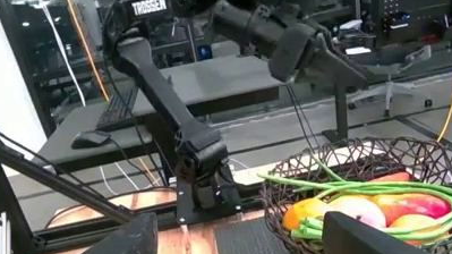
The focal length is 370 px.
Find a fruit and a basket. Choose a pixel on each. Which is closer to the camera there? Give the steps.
Fruit: at (409, 203), depth ≈ 51.5 cm
Basket: at (366, 158), depth ≈ 69.8 cm
Compare the depths: 51.5 < 69.8
Closer to the camera: fruit
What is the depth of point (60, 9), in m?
3.403
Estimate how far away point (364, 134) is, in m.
2.964
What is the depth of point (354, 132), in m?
3.054
